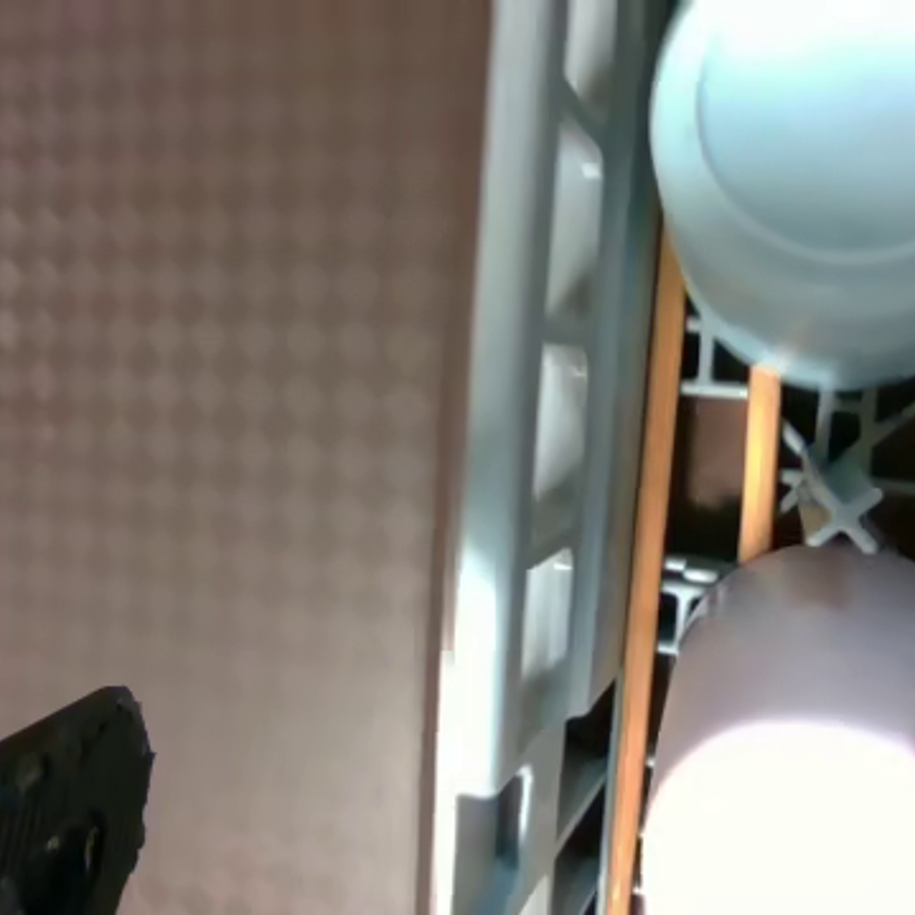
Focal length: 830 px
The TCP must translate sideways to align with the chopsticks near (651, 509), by 1.2 in right.
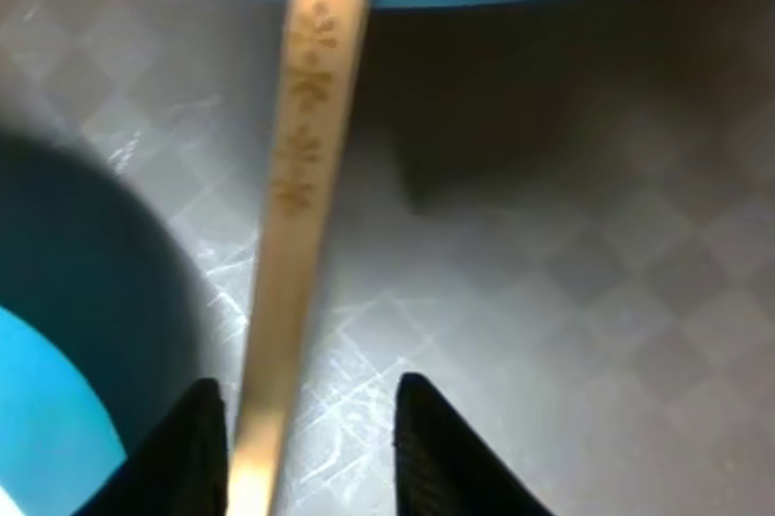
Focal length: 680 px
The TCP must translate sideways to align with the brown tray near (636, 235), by 2.4 in right.
